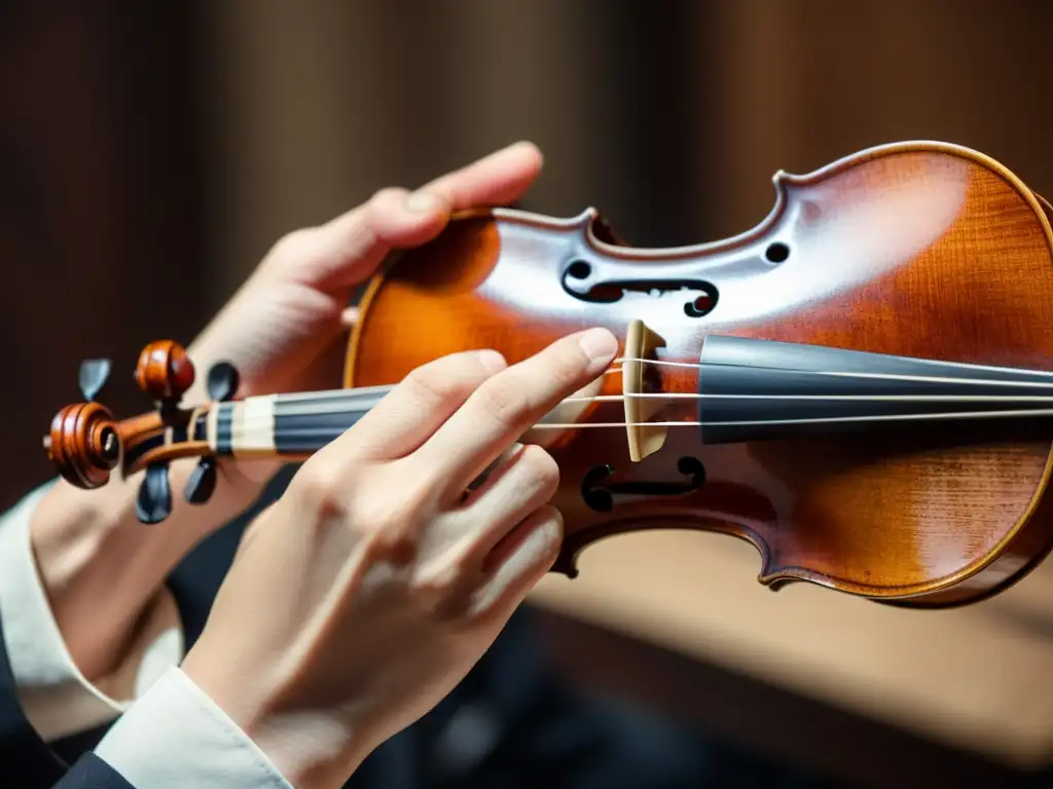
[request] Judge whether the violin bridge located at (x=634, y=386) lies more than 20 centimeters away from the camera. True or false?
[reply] True
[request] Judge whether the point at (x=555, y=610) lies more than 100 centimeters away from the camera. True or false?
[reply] False
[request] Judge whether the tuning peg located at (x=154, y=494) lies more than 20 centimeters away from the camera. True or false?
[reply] True
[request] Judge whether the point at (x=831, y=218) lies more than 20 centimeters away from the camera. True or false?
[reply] True
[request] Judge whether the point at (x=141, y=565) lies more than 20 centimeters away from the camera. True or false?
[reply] True
